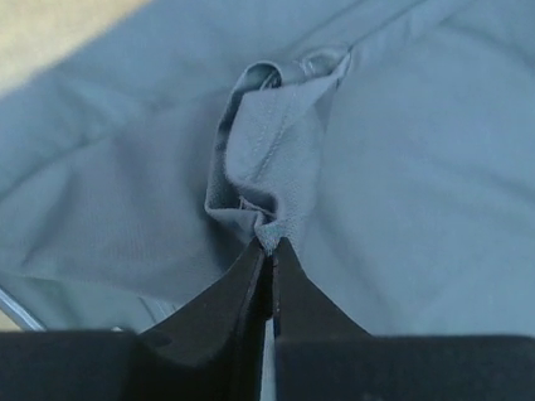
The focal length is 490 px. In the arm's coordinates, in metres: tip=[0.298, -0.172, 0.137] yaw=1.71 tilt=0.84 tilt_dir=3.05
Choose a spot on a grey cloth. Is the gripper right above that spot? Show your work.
Grey cloth: at (456, 119)
Going straight down, the gripper lands at: (223, 207)
Offset right in the picture ≈ 0.139 m
Offset up in the picture ≈ 0.048 m
Picture right, in the arm's axes = (cos(yaw), sin(yaw)) = (cos(1.71), sin(1.71)) = (-0.139, 0.990)
Picture up, in the arm's axes = (-sin(yaw), cos(yaw)) = (-0.990, -0.139)
Move = offset right × picture right + offset up × picture up = 0.139 × (-0.139, 0.990) + 0.048 × (-0.990, -0.139) = (-0.067, 0.131) m
Target = tip + move = (0.298, -0.172) + (-0.067, 0.131) = (0.231, -0.041) m
Distance to move = √((-0.067)² + 0.131²) = 0.147 m
Lined up (within 0.02 m)? 0.147 ≥ 0.02, so no
